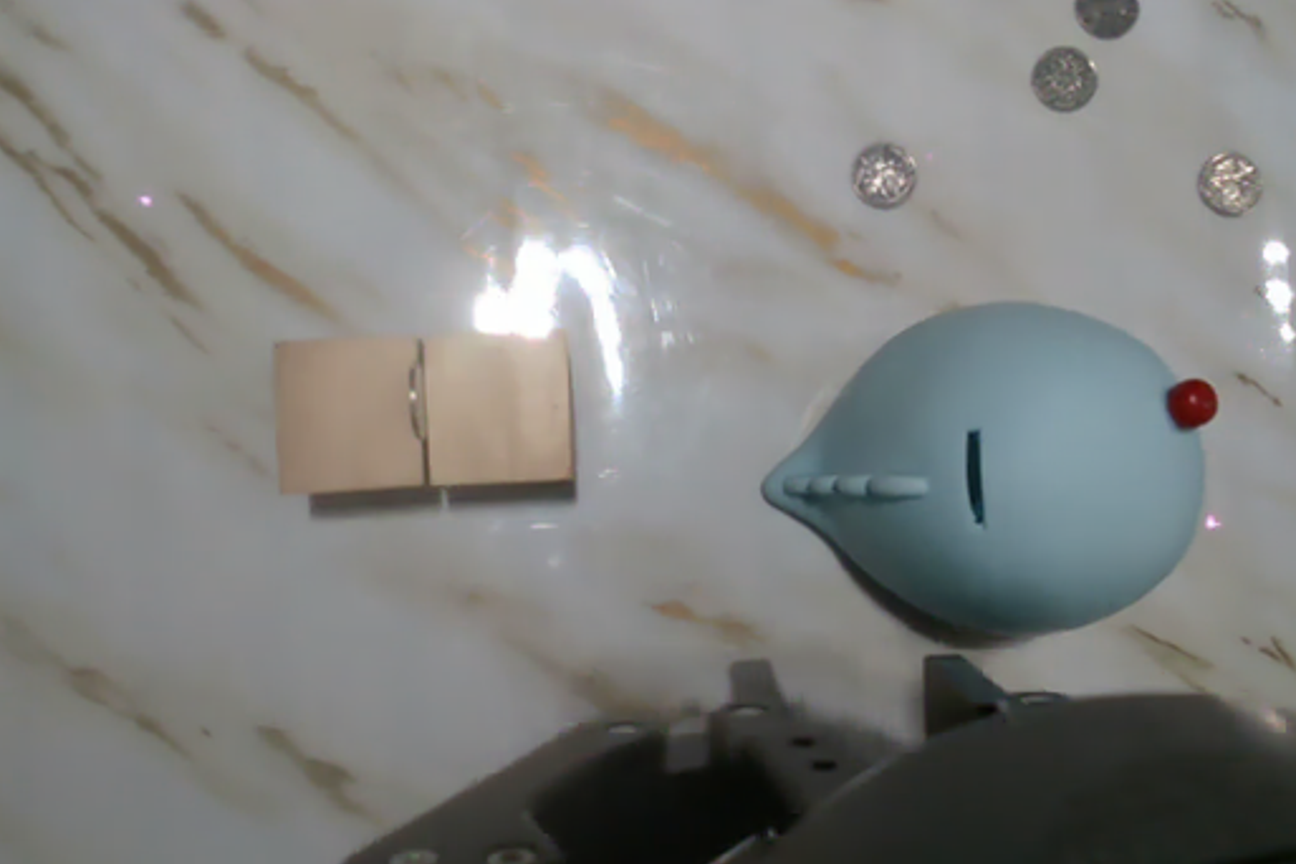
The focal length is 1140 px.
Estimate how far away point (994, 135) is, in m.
0.440
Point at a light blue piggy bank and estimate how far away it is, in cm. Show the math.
Location: (1044, 511)
Edge pixels: (873, 356), (1155, 582)
Apparent size = √((1155 - 873)² + (582 - 356)²) = 361 px
Actual size ≈ 11.2 cm
Depth = focal length × actual size / apparent size = 1140 × 11.2 / 361 = 35.4 cm
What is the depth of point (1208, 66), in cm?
44.6
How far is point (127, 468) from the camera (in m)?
0.414
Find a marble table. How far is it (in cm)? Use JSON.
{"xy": [132, 698], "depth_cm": 40.9}
